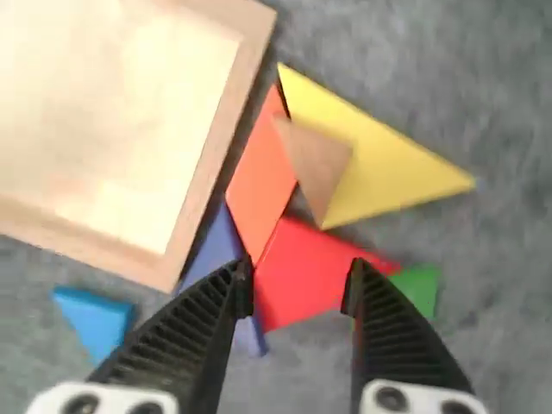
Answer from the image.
Question: Is distance camera to point [533, 22] smaller than 31cm? Return JSON.
Answer: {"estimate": true}

Question: Find the distance between point [533, 22] and point [171, 380]. (in centimeters) Return JSON.
Answer: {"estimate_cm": 18.5}

Question: How far does point [404, 89] lie from the point of view of this shot, in centimeters? Return JSON.
Answer: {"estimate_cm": 16.5}

Question: Which is nearer to us in this shot, point [145, 81] or point [171, 380]? Return JSON.
Answer: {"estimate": "point [171, 380]"}

Question: Can you tell how far point [350, 247] is from the camera, in centimeters? Return JSON.
Answer: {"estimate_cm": 17.2}

Question: Tell me the distance from the camera to point [266, 361]. (in centimeters) Return JSON.
Answer: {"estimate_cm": 19.4}

Question: Need depth of point [141, 67] from the camera. (in centimeters) Return JSON.
Answer: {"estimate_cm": 15.6}

Question: How far is point [350, 247] located from point [404, 89], in centimeters? Return JSON.
Answer: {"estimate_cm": 7.1}

